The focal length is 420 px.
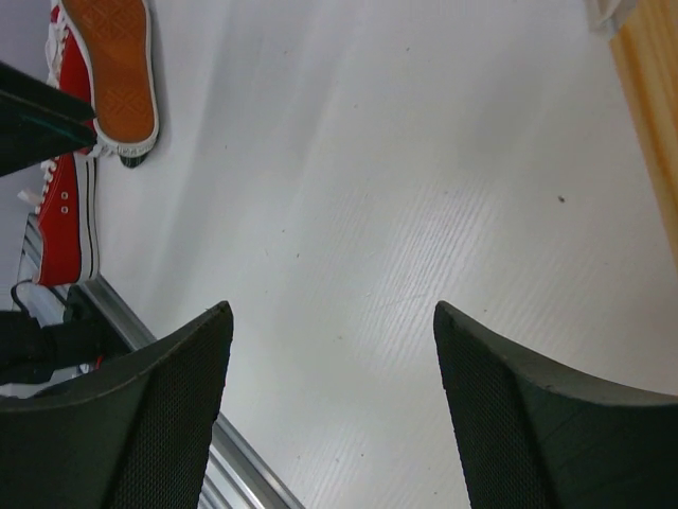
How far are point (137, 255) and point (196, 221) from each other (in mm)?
133

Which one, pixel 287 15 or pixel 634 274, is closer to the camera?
pixel 634 274

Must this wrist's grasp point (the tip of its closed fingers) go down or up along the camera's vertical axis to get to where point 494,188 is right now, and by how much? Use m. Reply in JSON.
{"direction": "up", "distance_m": 0.066}

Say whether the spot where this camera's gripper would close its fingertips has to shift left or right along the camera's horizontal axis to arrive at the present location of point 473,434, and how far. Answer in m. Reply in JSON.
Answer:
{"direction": "right", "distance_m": 0.038}

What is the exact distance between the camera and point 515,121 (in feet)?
0.87

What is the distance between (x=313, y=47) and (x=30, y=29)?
52.9 centimetres

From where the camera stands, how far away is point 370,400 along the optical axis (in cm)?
33.7

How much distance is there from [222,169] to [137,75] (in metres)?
0.17

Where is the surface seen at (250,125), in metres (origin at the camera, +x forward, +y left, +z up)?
(0.405, 0.085, 0.127)

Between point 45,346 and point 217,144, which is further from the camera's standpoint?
point 45,346

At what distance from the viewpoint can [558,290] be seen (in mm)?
255

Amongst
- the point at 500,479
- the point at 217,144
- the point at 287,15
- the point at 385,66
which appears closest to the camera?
the point at 500,479

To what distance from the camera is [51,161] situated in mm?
554

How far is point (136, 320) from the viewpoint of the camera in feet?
1.79

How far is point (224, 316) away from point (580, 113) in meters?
0.24

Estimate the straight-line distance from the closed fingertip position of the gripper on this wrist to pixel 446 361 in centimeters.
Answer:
4.3

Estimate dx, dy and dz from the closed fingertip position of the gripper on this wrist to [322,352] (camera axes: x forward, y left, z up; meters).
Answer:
(0.215, 0.011, -0.064)

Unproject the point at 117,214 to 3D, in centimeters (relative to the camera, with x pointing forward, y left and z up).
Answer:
(56.1, 30.0, 5.6)

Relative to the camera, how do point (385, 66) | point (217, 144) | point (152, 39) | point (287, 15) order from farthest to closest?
1. point (152, 39)
2. point (217, 144)
3. point (287, 15)
4. point (385, 66)

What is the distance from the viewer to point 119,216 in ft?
1.83

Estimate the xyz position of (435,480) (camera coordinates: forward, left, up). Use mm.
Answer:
(306, -74, -168)

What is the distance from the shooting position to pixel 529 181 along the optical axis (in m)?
0.26

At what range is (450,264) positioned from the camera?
0.965ft

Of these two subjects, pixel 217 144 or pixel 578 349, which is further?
pixel 217 144

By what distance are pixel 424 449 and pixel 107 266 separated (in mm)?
493

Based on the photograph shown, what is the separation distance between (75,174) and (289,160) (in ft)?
1.22

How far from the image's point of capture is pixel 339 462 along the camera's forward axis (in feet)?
1.17
